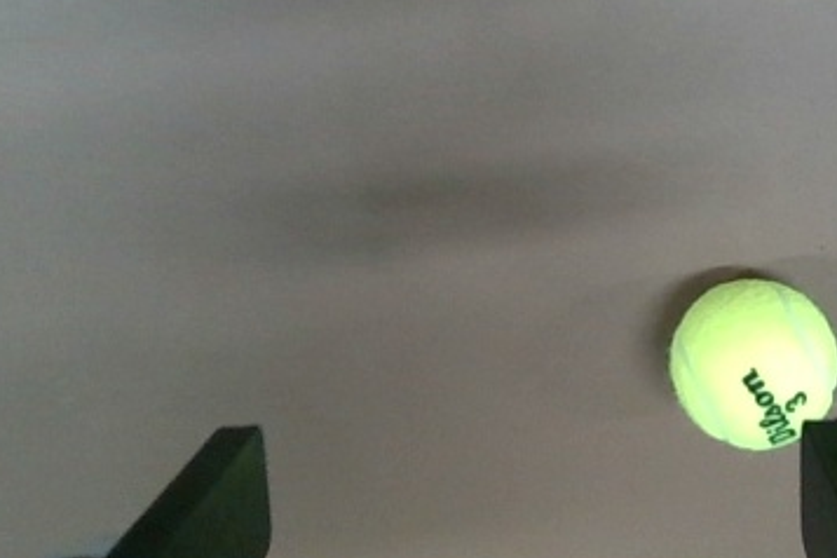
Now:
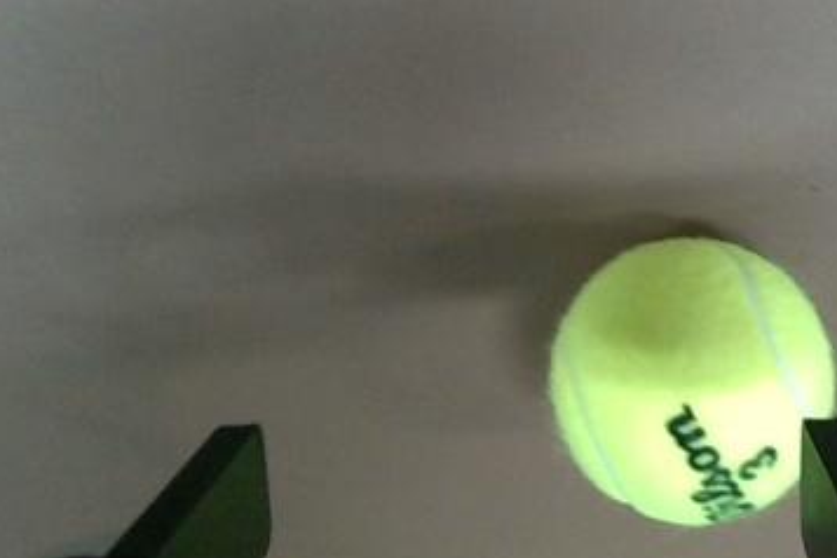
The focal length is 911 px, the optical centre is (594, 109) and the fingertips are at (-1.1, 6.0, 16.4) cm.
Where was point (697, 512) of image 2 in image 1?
[763, 435]
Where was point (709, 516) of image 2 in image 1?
[770, 439]
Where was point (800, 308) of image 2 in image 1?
[816, 316]
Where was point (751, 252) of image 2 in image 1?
[785, 285]
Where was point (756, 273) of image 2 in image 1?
[787, 296]
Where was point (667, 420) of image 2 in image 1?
[742, 377]
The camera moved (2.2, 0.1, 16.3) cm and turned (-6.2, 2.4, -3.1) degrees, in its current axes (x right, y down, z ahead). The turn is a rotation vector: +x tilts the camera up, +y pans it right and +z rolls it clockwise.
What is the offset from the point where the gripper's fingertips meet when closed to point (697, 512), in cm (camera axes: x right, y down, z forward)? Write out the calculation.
Match in image 1: (763, 435)
Lens distortion: small
With the camera's turn undone = (763, 435) rotated by (6.2, -2.4, 3.1) degrees = (704, 333)
Parallax in y = 333 - 512 = -179 px
Pixels from centre = 333 - 109 = 224 px
Depth = (focal length * move down - pixels from centre * move ahead) / parallax = (911 * 0.1 - 224 * 16.3) / (-179) = (91.1 - 3651.2) / (-179) = -3560.1 / (-179) = 19.9 cm
Right of the camera = (x - centre x) * depth / focal length = (697 - 594) * 19.9 / 911 = 2.2 cm
Down from the camera = (y - centre y) * depth / focal length = (512 - 109) * 19.9 / 911 = 8.8 cm
From the fingertips = (right, down, depth) - fingertips = (2.2, 8.8, 19.9) - (-1.1, 6.0, 16.4) = (3.3, 2.8, 3.5) cm
Would closing now pinch that exact spot? no
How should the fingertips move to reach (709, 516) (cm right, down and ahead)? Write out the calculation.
Match in image 1: (770, 439)
Lens distortion: small
With the camera's turn undone = (770, 439) rotated by (6.2, -2.4, 3.1) degrees = (711, 337)
Parallax in y = 337 - 516 = -179 px
Pixels from centre = 337 - 109 = 228 px
Depth = (focal length * move down - pixels from centre * move ahead) / parallax = (911 * 0.1 - 228 * 16.3) / (-179) = (91.1 - 3716.4) / (-179) = -3625.3 / (-179) = 20.3 cm
Right of the camera = (x - centre x) * depth / focal length = (709 - 594) * 20.3 / 911 = 2.6 cm
Down from the camera = (y - centre y) * depth / focal length = (516 - 109) * 20.3 / 911 = 9.1 cm
From the fingertips = (right, down, depth) - fingertips = (2.6, 9.1, 20.3) - (-1.1, 6.0, 16.4) = (3.7, 3.1, 3.9) cm
Would closing now pinch that exact spot? no
